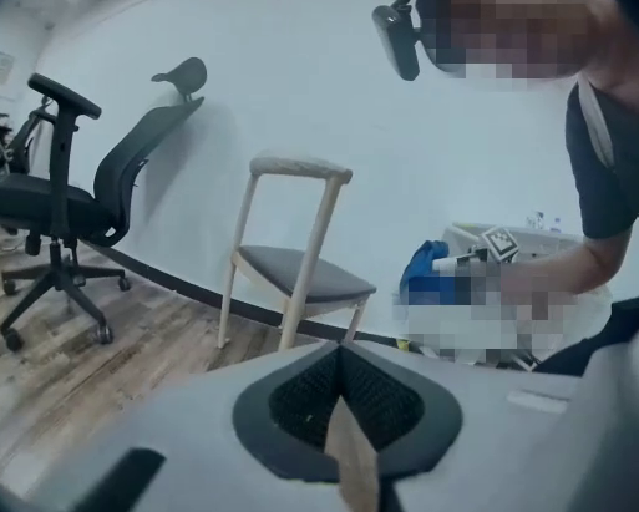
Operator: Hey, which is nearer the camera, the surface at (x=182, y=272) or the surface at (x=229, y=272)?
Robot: The surface at (x=229, y=272).
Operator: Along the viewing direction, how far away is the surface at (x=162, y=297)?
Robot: 84.3 cm.
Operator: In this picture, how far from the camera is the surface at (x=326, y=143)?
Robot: 78.1 cm.
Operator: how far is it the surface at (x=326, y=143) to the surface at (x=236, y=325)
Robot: 98.2 cm.
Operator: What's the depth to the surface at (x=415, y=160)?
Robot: 78.4 cm.
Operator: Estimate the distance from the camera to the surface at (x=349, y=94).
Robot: 73.6 cm.
